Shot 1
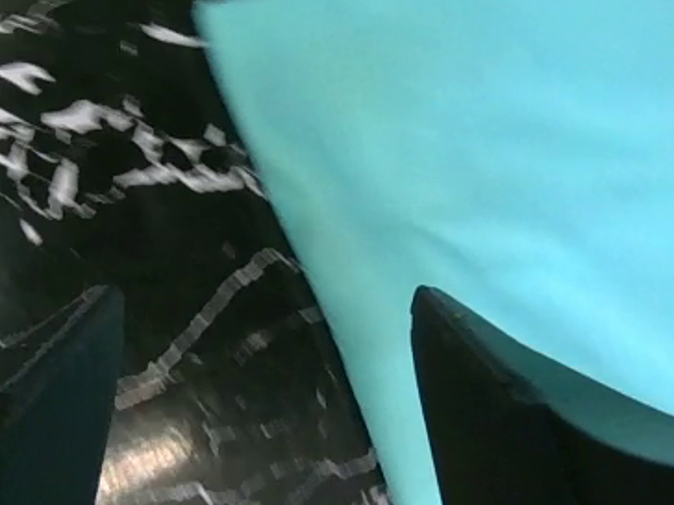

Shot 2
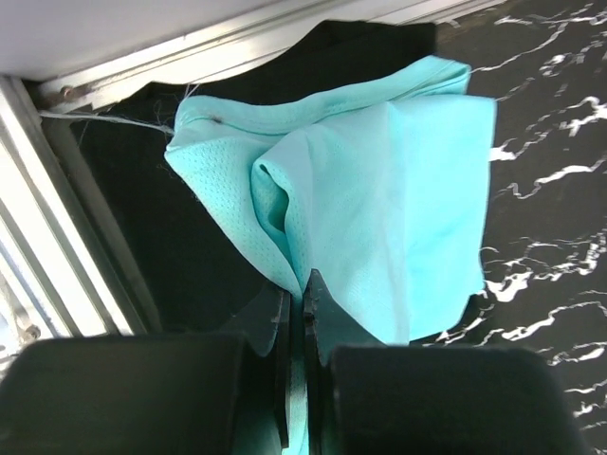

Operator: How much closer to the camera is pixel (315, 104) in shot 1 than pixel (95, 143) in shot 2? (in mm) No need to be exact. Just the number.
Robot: 39
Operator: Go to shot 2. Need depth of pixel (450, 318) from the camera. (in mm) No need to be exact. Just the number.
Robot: 303
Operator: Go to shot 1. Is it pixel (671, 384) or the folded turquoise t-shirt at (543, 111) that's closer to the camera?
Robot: folded turquoise t-shirt at (543, 111)
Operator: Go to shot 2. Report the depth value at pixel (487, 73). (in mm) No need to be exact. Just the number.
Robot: 290
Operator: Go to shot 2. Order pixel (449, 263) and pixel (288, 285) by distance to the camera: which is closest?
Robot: pixel (288, 285)
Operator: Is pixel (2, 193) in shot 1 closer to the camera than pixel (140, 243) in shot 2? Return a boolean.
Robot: True
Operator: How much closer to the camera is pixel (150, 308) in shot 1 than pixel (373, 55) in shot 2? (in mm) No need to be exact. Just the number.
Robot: 44
